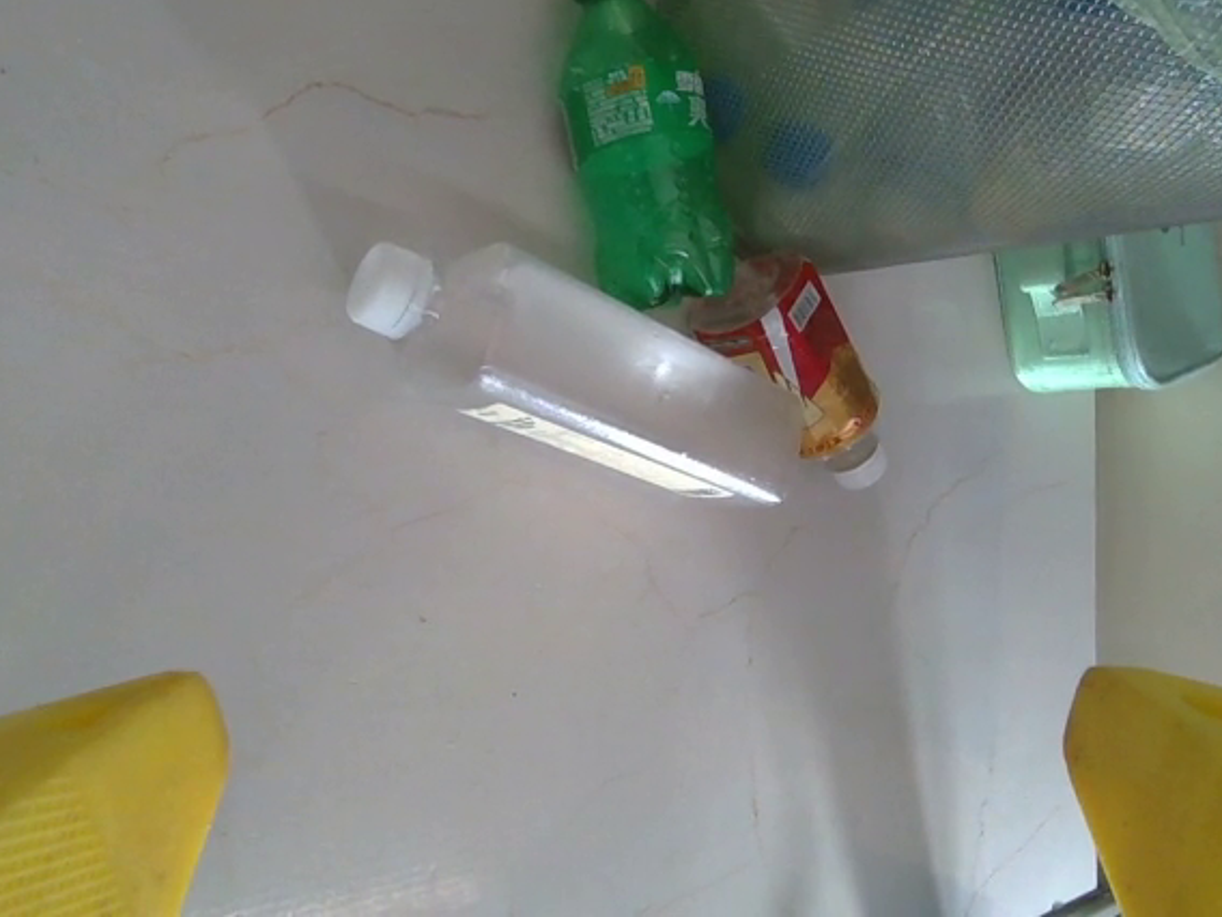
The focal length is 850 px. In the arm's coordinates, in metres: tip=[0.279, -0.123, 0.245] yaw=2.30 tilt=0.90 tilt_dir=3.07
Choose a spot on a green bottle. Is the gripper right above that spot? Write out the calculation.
Green bottle: pixel (640, 166)
Going straight down, the gripper lands at: (158, 588)
Error right in the image: about 0.159 m
Error up in the image: about 0.163 m
Image right, in the arm's axes = (cos(yaw), sin(yaw)) = (cos(2.30), sin(2.30)) = (-0.666, 0.746)
Image up, in the arm's axes = (-sin(yaw), cos(yaw)) = (-0.746, -0.666)
Move = error right * image right + error up * image up = 0.159 * (-0.666, 0.746) + 0.163 * (-0.746, -0.666) = (-0.227, 0.010) m
Goal = tip + move = (0.279, -0.123) + (-0.227, 0.010) = (0.052, -0.113) m
Length of the move = sqrt((-0.227)^2 + 0.010^2) = 0.227 m
Lined up (within 0.02 m)? 0.227 >= 0.02, so no
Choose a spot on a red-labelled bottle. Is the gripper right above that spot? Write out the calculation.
Red-labelled bottle: pixel (812, 345)
Going straight down, the gripper lands at: (158, 588)
Error right in the image: about 0.255 m
Error up in the image: about 0.098 m
Image right, in the arm's axes = (cos(yaw), sin(yaw)) = (cos(2.30), sin(2.30)) = (-0.666, 0.746)
Image up, in the arm's axes = (-sin(yaw), cos(yaw)) = (-0.746, -0.666)
Move = error right * image right + error up * image up = 0.255 * (-0.666, 0.746) + 0.098 * (-0.746, -0.666) = (-0.243, 0.125) m
Goal = tip + move = (0.279, -0.123) + (-0.243, 0.125) = (0.036, 0.002) m
Length of the move = sqrt((-0.243)^2 + 0.125^2) = 0.273 m
Lined up (within 0.02 m)? 0.273 >= 0.02, so no
